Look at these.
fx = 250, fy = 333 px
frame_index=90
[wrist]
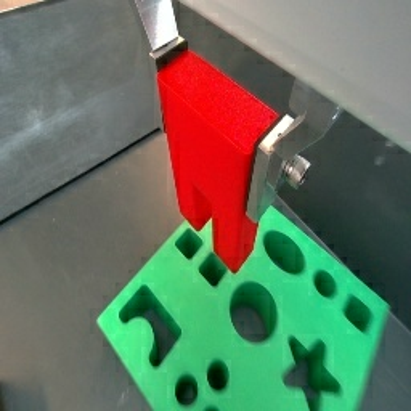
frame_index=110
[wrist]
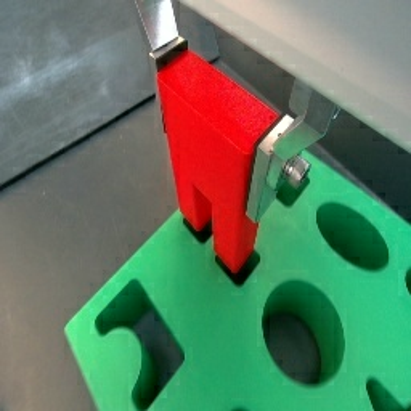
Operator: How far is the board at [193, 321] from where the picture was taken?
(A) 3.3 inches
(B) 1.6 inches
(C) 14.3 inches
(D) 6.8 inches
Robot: (D)
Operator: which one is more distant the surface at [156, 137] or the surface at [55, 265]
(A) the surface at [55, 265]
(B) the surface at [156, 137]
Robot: (B)
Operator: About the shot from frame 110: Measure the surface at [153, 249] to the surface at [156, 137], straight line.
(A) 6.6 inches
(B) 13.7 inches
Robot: (A)
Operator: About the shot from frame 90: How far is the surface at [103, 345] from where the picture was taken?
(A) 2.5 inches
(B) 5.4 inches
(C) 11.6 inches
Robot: (C)
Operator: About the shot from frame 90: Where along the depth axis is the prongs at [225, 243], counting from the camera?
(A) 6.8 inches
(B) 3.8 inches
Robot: (A)
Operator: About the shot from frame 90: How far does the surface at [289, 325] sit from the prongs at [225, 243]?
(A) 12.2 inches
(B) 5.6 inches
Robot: (B)
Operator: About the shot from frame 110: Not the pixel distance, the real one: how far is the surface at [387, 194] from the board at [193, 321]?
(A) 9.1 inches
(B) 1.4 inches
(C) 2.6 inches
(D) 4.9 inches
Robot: (A)
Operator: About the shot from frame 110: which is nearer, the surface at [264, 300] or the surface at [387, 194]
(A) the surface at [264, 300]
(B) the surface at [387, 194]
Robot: (A)
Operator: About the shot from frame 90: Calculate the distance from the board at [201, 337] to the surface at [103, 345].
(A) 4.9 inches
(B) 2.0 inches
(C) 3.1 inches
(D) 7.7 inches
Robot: (A)
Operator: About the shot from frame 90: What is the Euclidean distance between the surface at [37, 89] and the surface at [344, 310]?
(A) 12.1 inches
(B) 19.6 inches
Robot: (B)
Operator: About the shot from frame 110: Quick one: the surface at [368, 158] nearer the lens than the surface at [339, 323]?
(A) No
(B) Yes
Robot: (A)
